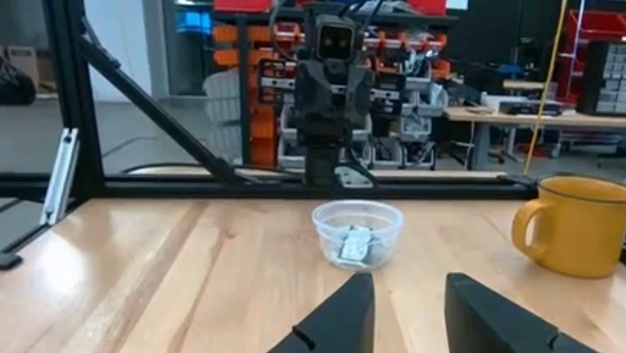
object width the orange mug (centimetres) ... 11.7
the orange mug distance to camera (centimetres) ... 50.0
